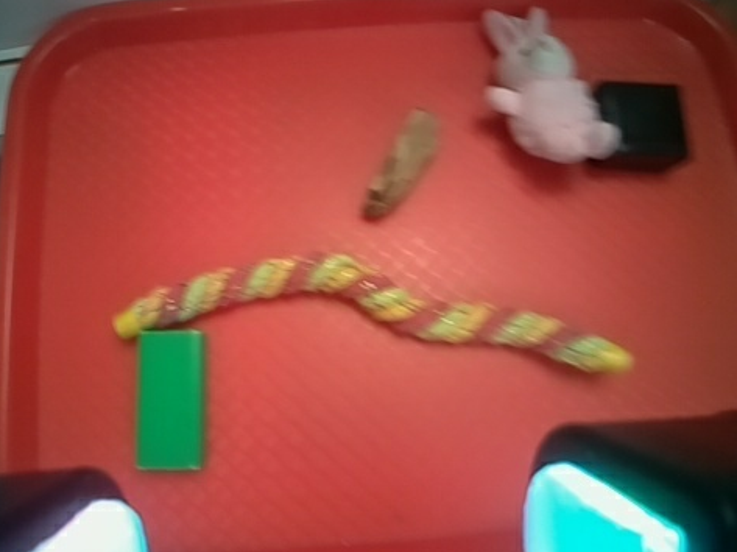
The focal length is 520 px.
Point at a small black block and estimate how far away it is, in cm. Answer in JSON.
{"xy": [641, 127], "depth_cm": 24.8}
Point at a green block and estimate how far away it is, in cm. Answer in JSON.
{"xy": [170, 399], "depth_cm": 22.5}
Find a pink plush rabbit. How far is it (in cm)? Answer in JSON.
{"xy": [546, 97], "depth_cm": 23.8}
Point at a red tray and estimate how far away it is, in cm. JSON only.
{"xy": [275, 102], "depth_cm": 26.5}
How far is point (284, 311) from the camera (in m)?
0.243
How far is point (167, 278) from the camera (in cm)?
24.7
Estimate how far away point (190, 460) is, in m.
0.220
